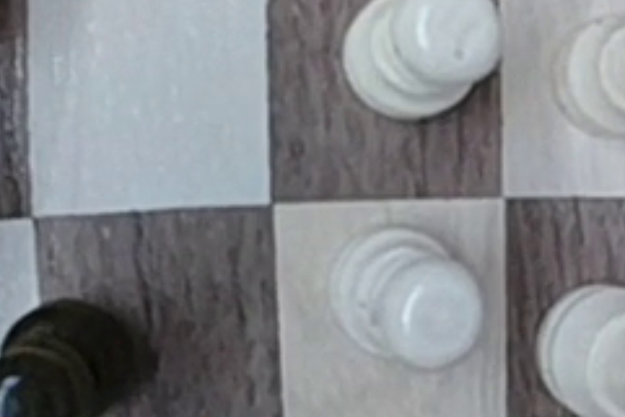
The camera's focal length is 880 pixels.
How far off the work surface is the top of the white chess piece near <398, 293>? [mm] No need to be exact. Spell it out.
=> Fifty-two millimetres
